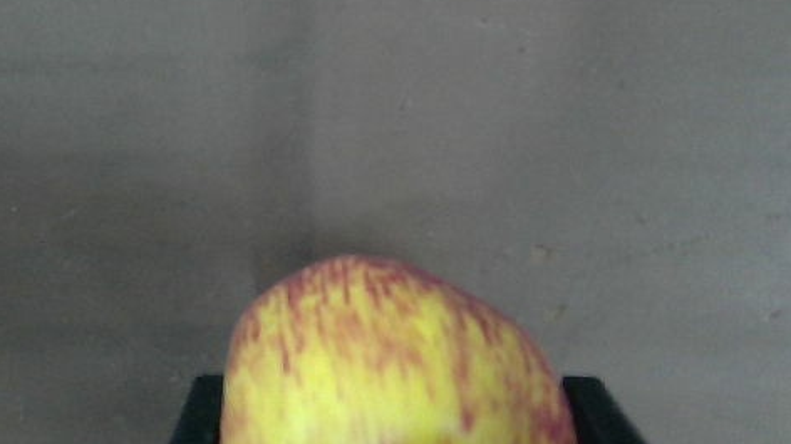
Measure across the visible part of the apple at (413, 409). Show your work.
Actual size ≈ 5.4 cm
Edges: (223, 409), (568, 409)
Size in pixels = 568 - 223 = 345 px
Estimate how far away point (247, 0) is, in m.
0.156
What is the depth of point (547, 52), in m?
0.162
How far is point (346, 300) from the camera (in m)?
0.124
